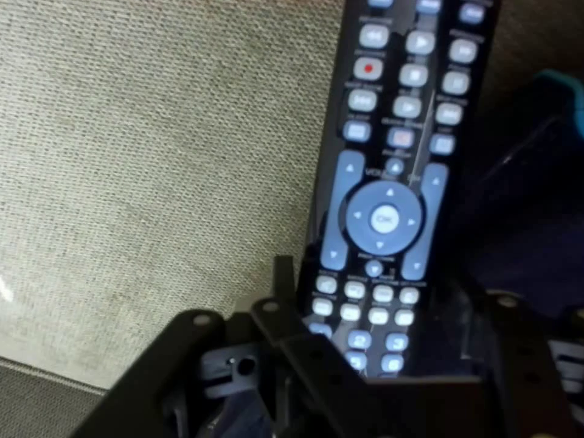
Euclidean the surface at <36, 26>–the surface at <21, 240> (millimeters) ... 153
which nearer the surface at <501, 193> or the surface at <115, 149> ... surface at <501, 193>
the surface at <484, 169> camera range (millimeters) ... 226
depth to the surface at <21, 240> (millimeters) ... 322
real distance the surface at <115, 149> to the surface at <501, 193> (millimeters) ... 227
